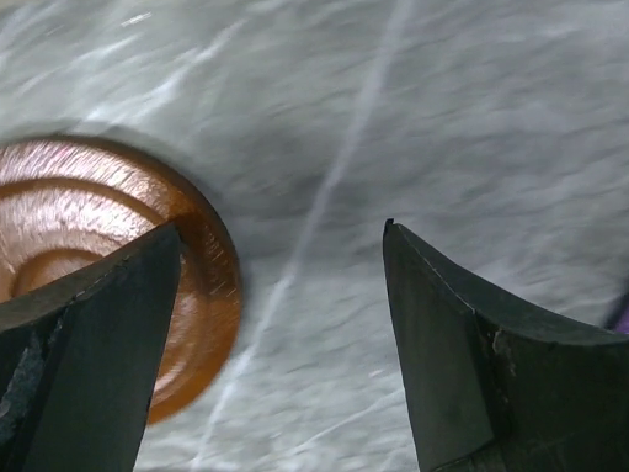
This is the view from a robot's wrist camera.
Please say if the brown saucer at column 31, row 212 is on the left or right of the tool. Left
